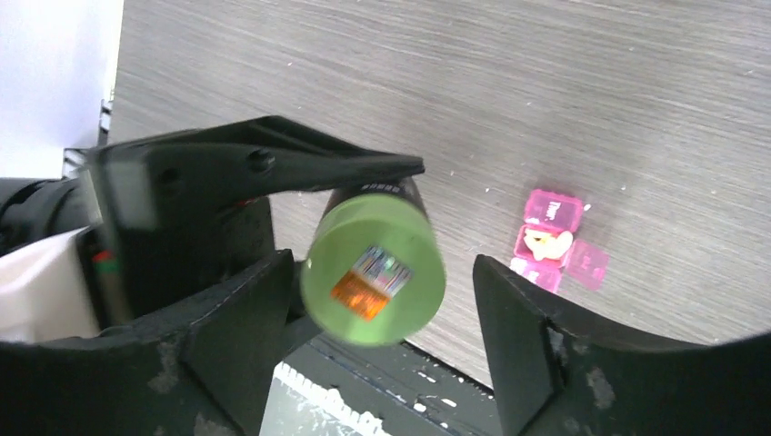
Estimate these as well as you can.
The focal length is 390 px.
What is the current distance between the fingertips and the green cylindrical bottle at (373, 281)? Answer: 0.6 inches
